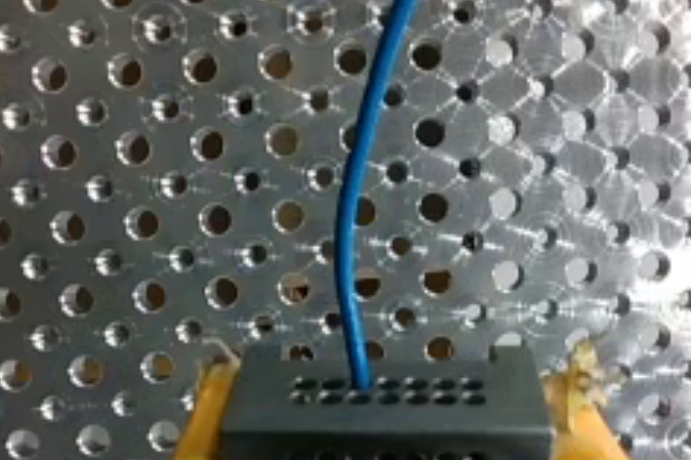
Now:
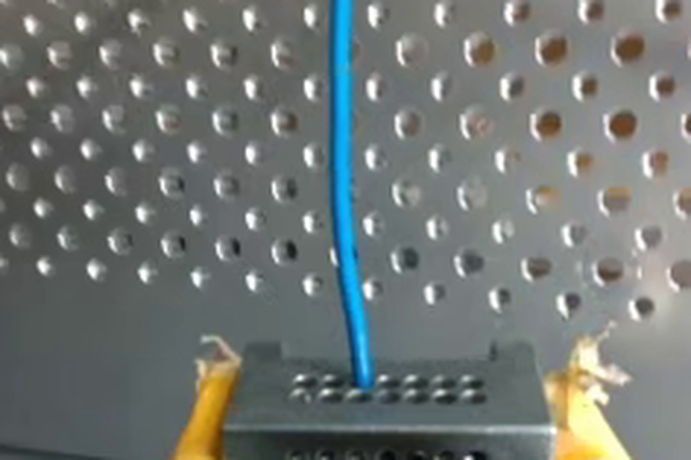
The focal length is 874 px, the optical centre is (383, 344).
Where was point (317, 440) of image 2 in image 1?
moved
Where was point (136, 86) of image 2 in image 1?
out of view
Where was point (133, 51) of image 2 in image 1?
out of view
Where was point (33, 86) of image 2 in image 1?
out of view
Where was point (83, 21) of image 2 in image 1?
out of view
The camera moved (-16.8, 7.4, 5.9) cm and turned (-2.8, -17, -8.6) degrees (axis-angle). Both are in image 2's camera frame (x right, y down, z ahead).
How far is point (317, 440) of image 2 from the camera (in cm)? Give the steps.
In image 1: it moved, so can't triangulate
Depth: about 11.2 cm
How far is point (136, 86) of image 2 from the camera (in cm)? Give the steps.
In image 1: out of view, so can't triangulate
Depth: about 28.6 cm
